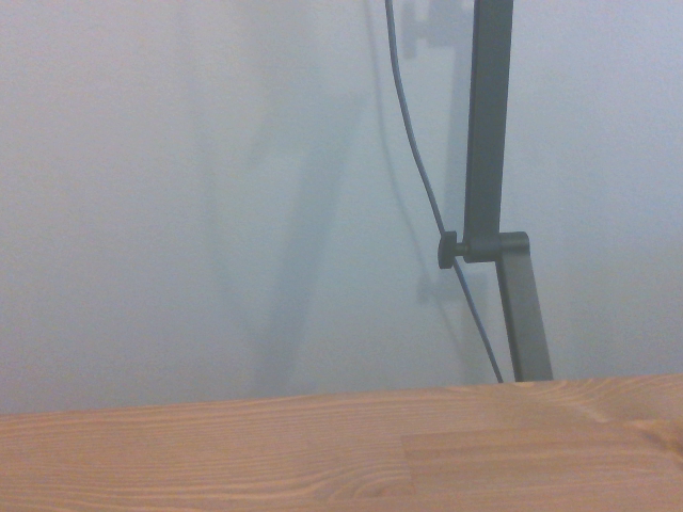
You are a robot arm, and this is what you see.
Q: Depth to point (481, 168), please.
A: 54.3 centimeters.
Q: Give the depth of point (251, 361) relative to the camera.
A: 77.9 centimeters.
Q: Compared to point (77, 428), how much farther from the lens is point (241, 350)?
A: 36.4 centimeters.
Q: Estimate, in the real 3D scene, the distance from point (557, 453) to point (481, 168).
A: 24.6 centimeters.
Q: what's the real distance point (77, 428) to point (251, 361)
A: 37.8 centimeters.
Q: what is distance of point (557, 453) to the camera
A: 39.3 centimeters.
Q: What's the distance between point (380, 377) and point (241, 350)?
A: 17.6 centimeters.
